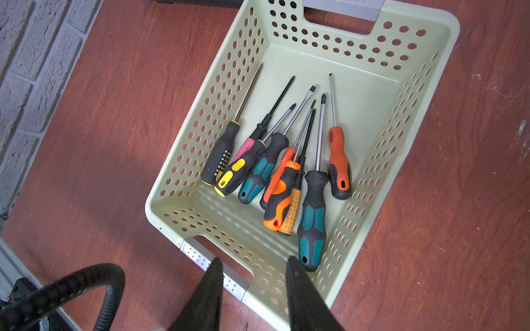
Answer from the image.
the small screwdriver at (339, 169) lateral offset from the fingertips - 10 cm to the right
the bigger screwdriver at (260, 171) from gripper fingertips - 15 cm
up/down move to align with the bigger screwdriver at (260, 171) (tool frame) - 3 cm down
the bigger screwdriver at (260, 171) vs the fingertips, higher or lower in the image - higher
